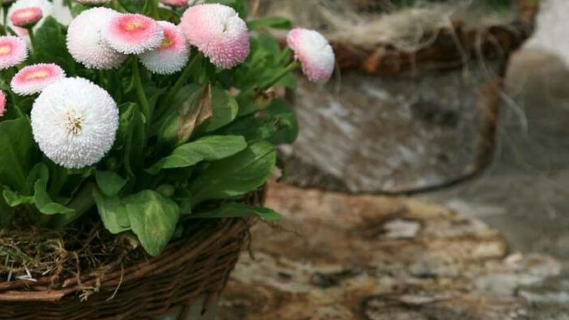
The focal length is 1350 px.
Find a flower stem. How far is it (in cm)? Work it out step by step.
Position in the image: (141, 89)
Edges: (131, 56), (149, 121)
Span in pixels = √((149 − 131)² + (121 − 56)²) = 67 px
Real span ≈ 3.2 cm
Depth = focal length × real span ÷ span in pixels = 1350 × 3.2 ÷ 67 = 64.5 cm
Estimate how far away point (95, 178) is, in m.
0.65
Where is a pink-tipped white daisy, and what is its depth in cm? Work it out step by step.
Position in the image: (75, 122)
Edges: (63, 79), (85, 166)
Span in pixels = √((85 − 63)² + (166 − 79)²) = 90 px
Real span ≈ 4.0 cm
Depth = focal length × real span ÷ span in pixels = 1350 × 4.0 ÷ 90 = 60.0 cm
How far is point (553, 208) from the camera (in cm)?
100.1
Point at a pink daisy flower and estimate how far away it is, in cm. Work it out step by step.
Position in the image: (216, 34)
Edges: (187, 9), (245, 58)
Span in pixels = √((245 − 187)² + (58 − 9)²) = 76 px
Real span ≈ 3.6 cm
Depth = focal length × real span ÷ span in pixels = 1350 × 3.6 ÷ 76 = 63.9 cm
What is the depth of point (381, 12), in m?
1.03
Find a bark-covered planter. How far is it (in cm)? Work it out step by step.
Position in the image: (401, 106)
Edges: (285, 148), (502, 81)
Span in pixels = √((502 − 285)² + (148 − 81)²) = 227 px
Real span ≈ 17.2 cm
Depth = focal length × real span ÷ span in pixels = 1350 × 17.2 ÷ 227 = 102.3 cm
